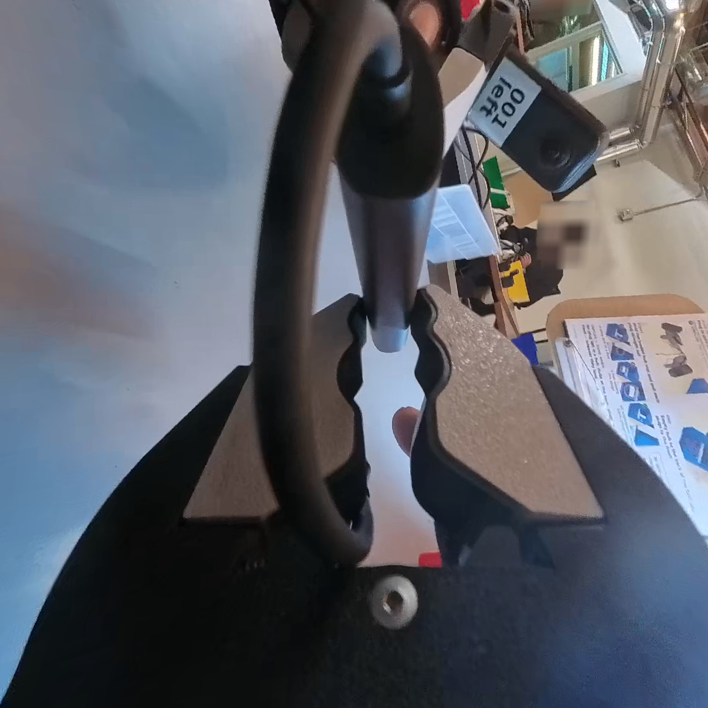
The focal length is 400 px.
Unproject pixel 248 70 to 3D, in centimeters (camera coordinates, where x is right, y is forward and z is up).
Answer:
(-6.3, 23.8, 17.6)

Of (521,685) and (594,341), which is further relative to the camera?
(594,341)

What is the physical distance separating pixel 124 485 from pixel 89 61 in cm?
16.0

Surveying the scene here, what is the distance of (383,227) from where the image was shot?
0.070 m

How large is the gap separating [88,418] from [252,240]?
0.386ft

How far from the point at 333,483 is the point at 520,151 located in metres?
0.240

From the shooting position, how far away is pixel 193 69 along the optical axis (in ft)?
0.639

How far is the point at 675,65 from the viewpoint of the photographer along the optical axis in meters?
3.333

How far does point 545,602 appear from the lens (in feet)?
0.164

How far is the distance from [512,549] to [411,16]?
169 mm

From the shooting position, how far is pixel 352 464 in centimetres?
7.4

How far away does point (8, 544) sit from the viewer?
0.366 ft

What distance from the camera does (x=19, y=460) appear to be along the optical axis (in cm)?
11.5

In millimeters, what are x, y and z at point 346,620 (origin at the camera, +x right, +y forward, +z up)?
(0, 51, -31)

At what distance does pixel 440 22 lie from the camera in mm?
139

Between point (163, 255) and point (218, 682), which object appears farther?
point (163, 255)

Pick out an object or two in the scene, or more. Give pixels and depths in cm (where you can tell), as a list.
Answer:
- hub (388,259): 8.2 cm
- black cable (274,309)

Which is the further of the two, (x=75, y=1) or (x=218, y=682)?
(x=75, y=1)
